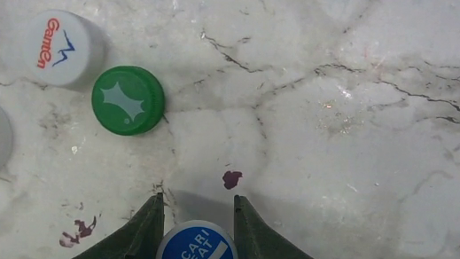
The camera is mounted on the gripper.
Poking the green cap @ (128, 100) so it drifts away from the printed white cap @ (58, 49): left or right side, as the camera sees it? left
Which vertical edge of the picture, right or left, is furthest from the green cap @ (128, 100)? right
